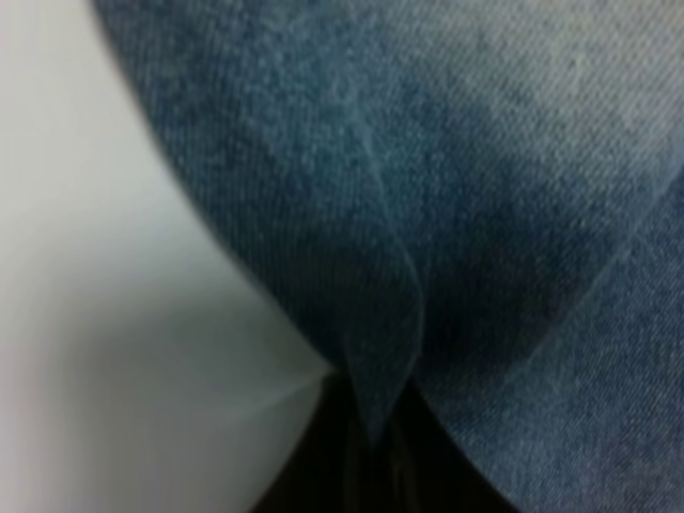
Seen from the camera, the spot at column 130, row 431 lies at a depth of 4.7in.
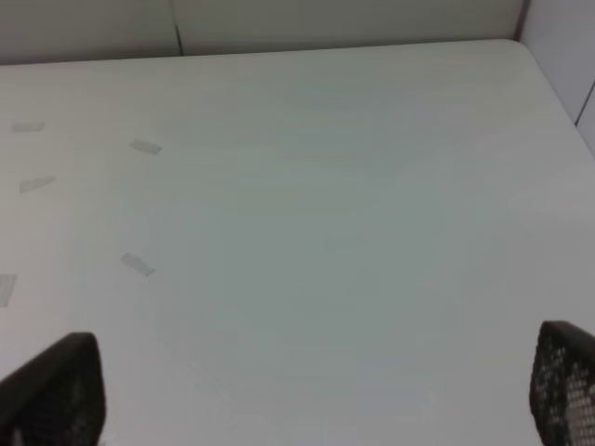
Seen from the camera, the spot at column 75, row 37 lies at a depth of 26.0in.
